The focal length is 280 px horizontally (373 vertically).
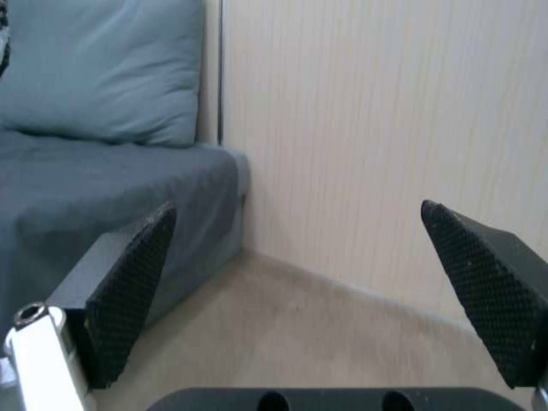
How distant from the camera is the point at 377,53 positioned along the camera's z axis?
0.73 meters

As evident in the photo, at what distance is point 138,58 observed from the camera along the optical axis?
868 mm

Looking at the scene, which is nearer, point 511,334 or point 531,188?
point 511,334

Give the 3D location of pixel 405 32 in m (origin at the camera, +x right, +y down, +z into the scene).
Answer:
(0.326, -0.329, 0.690)

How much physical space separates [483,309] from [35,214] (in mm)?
517

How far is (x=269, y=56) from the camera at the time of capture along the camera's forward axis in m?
0.86

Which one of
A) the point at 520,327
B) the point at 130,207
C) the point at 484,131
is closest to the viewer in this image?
the point at 520,327

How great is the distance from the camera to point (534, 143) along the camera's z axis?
2.051 feet

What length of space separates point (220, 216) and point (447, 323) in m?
0.70

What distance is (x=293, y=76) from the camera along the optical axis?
2.760 ft

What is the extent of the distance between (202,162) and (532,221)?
2.719 feet

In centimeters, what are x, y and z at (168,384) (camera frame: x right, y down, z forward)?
(-21.0, 26.3, 54.9)

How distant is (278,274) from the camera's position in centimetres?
93.0

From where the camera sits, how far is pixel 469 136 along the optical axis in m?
0.68

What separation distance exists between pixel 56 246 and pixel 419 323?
0.85m

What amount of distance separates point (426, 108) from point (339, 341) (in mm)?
496

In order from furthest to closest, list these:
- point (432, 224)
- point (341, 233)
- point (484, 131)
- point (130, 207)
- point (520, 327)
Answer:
point (341, 233) → point (484, 131) → point (130, 207) → point (432, 224) → point (520, 327)

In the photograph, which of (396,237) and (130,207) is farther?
(396,237)

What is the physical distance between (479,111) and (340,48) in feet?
1.19

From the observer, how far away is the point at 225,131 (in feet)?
3.25

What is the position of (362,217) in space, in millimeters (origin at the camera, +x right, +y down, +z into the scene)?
(264, 22, 835)

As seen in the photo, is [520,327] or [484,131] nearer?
[520,327]

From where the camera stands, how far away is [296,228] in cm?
94.1
